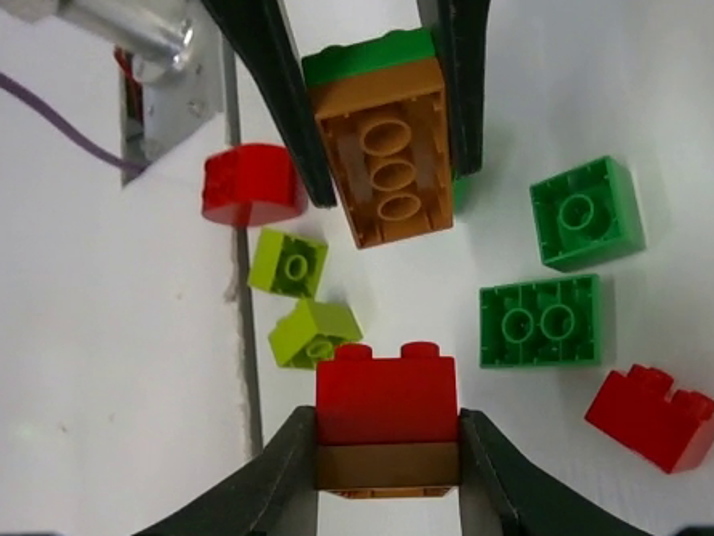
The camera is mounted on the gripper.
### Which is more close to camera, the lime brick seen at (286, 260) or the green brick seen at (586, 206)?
the green brick

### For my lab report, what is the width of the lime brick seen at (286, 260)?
approx. 3.6 centimeters

